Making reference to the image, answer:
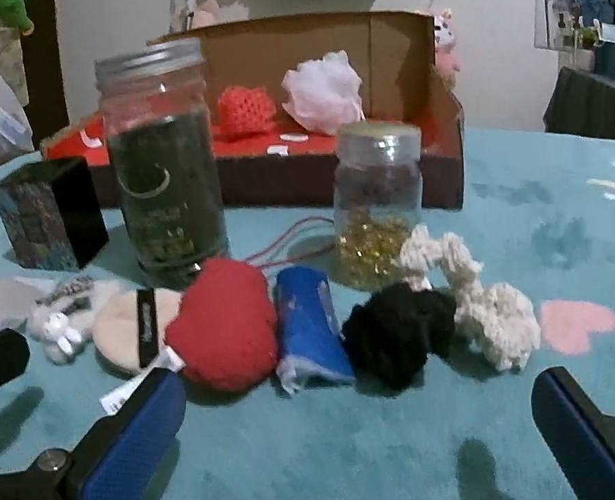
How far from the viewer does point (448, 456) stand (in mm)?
124

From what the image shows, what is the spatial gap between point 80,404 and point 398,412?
0.132 metres

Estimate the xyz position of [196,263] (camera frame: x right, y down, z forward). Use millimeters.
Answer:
(-60, 7, 223)

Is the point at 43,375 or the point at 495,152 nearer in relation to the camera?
the point at 43,375

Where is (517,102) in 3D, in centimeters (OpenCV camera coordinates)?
(66.1, -47.8, 116.8)

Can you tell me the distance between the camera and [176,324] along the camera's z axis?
0.158 metres

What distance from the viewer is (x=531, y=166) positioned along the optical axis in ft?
1.181

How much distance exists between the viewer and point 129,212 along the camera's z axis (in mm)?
206

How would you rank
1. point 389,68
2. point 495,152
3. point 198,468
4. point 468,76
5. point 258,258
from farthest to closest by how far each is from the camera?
1. point 468,76
2. point 389,68
3. point 495,152
4. point 258,258
5. point 198,468

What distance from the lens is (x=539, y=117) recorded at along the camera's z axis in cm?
117.4

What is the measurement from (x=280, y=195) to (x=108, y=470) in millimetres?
248

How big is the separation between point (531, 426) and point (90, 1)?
176.8 cm

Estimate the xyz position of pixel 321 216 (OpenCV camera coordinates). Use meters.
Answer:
(0.010, -0.023, 0.291)

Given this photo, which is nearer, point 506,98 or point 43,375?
point 43,375

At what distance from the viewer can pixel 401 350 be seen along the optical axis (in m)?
0.139

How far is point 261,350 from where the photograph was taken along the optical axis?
0.153 m

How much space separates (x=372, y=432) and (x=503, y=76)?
1.311 metres

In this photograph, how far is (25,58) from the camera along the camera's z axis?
1.187m

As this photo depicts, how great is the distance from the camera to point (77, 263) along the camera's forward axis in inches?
9.85

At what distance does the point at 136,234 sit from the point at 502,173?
30.3cm

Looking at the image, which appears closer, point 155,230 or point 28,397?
point 28,397

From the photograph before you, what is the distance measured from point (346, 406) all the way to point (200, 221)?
0.397ft

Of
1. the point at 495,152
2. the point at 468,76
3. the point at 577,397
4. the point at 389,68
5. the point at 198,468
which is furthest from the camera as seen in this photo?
the point at 468,76
